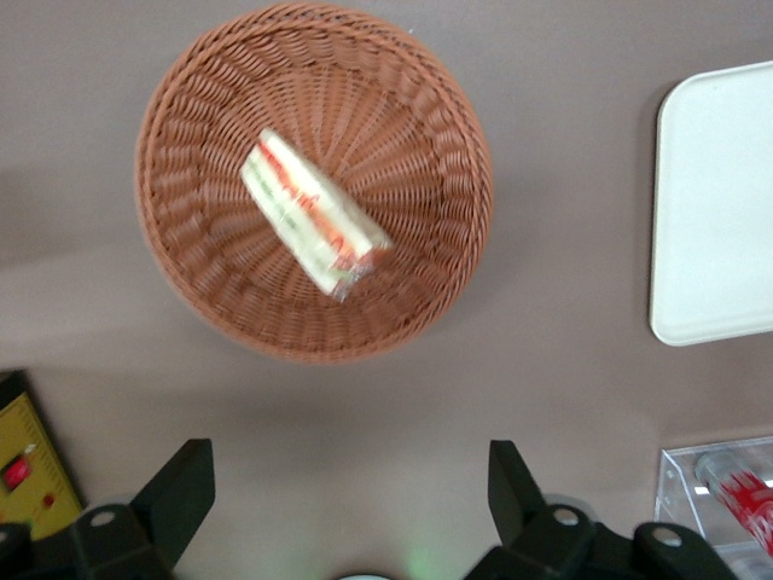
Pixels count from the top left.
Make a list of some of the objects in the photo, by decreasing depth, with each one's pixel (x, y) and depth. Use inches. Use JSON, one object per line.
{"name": "clear plastic container", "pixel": [681, 498], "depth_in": 22.8}
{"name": "yellow black box", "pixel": [36, 489], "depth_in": 19.2}
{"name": "white plastic tray", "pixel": [713, 259], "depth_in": 18.5}
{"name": "brown wicker basket", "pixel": [354, 92], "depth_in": 15.6}

